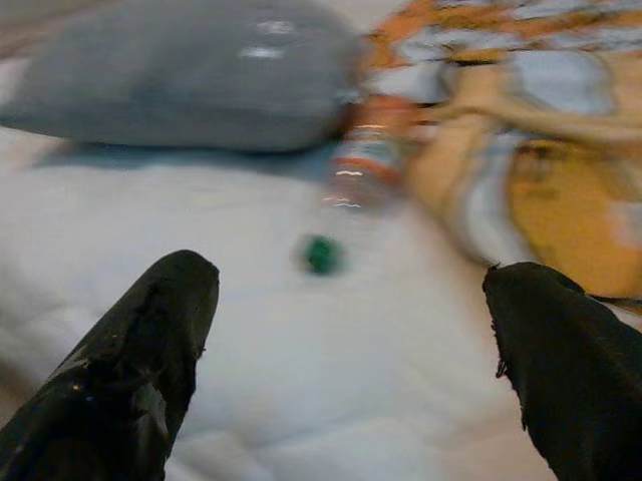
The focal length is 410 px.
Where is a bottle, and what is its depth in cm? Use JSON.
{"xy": [371, 155], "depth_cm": 34.1}
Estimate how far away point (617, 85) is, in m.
0.366
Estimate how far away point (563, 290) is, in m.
0.080
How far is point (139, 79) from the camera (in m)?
0.401
